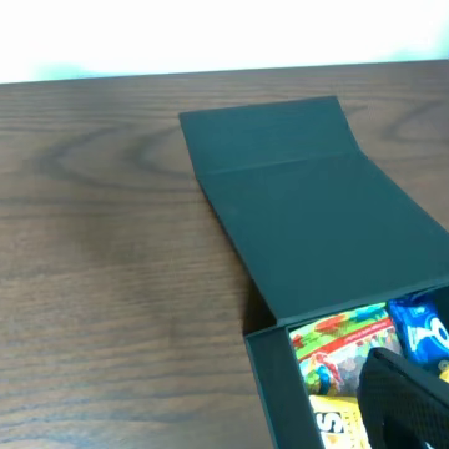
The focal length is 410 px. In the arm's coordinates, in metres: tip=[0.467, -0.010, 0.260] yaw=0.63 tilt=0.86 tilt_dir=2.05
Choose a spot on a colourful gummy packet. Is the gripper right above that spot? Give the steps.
Colourful gummy packet: at (336, 341)
Where the gripper would land: (115, 385)
Offset right in the picture ~ 0.187 m
Offset up in the picture ~ 0.037 m
Picture right, in the arm's axes = (cos(yaw), sin(yaw)) = (cos(0.63), sin(0.63)) = (0.808, 0.589)
Picture up, in the arm's axes = (-sin(yaw), cos(yaw)) = (-0.589, 0.808)
Move = offset right * picture right + offset up * picture up = 0.187 * (0.808, 0.589) + 0.037 * (-0.589, 0.808) = (0.129, 0.140) m
Goal = tip + move = (0.467, -0.010) + (0.129, 0.140) = (0.596, 0.130) m
Distance to move = sqrt(0.129**2 + 0.140**2) = 0.190 m
Lined up (within 0.02 m)? 0.190 >= 0.02, so no
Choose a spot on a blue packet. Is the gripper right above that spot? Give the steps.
Blue packet: at (427, 343)
Where the gripper would land: (115, 385)
Offset right in the picture ~ 0.268 m
Offset up in the picture ~ 0.035 m
Picture right, in the arm's axes = (cos(yaw), sin(yaw)) = (cos(0.63), sin(0.63)) = (0.808, 0.589)
Picture up, in the arm's axes = (-sin(yaw), cos(yaw)) = (-0.589, 0.808)
Move = offset right * picture right + offset up * picture up = 0.268 * (0.808, 0.589) + 0.035 * (-0.589, 0.808) = (0.196, 0.186) m
Goal = tip + move = (0.467, -0.010) + (0.196, 0.186) = (0.663, 0.176) m
Distance to move = sqrt(0.196**2 + 0.186**2) = 0.270 m
Lined up (within 0.02 m)? 0.270 >= 0.02, so no
